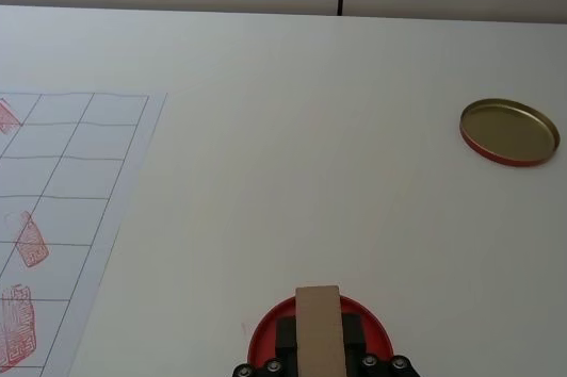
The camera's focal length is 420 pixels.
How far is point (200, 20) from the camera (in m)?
0.370
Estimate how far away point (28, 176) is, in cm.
25.5
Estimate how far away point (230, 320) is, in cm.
20.4
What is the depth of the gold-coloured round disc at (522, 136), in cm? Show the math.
Actual span ≈ 6.7 cm
Opposite edges: (459, 120), (558, 145)
Apparent span = √((558 - 459)² + (145 - 120)²) = 102 px
Distance = focal length · actual span / apparent span = 420 · 6.7 / 102 = 27.6 cm
